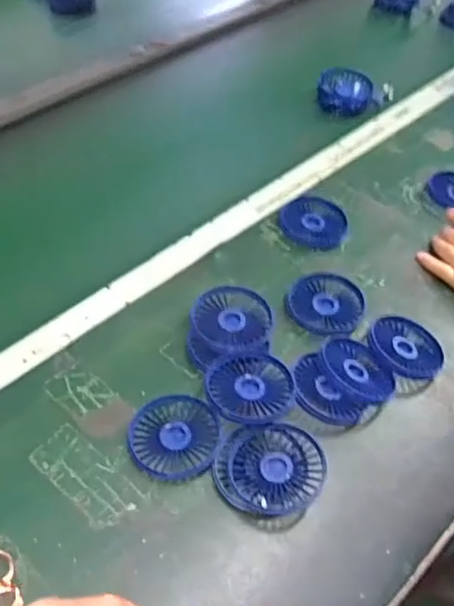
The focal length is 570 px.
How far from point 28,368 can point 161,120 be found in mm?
549

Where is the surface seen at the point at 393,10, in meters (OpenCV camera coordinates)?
(0.312, -0.540, 1.208)

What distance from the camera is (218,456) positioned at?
20.30 inches

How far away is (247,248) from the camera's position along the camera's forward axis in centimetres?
71.2

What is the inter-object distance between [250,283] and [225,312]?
0.080m

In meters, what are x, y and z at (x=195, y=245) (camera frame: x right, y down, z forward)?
(-0.039, -0.065, 0.706)

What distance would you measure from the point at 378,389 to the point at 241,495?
0.188 meters

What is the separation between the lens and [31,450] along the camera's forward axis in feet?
1.655

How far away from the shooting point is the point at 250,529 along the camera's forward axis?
0.485 m

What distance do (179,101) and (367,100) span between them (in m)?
0.304

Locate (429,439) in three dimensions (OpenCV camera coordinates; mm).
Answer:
(205, 141, 574)

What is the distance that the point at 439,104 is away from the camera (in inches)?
38.76

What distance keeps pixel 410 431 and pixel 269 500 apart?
17.8cm

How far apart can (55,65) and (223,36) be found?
0.319 meters

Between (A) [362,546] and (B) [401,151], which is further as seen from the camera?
(B) [401,151]

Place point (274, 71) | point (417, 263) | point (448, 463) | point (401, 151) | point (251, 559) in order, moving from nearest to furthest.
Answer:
point (251, 559) < point (448, 463) < point (417, 263) < point (401, 151) < point (274, 71)

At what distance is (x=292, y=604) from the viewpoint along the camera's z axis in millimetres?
446

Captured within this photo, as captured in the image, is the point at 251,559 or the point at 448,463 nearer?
the point at 251,559

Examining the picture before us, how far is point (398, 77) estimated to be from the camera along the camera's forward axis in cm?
126.2

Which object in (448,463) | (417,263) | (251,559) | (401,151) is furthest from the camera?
(401,151)

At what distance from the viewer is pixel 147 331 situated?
0.609 m

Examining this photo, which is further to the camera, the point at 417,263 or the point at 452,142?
the point at 452,142

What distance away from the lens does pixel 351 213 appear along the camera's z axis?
77.4 centimetres
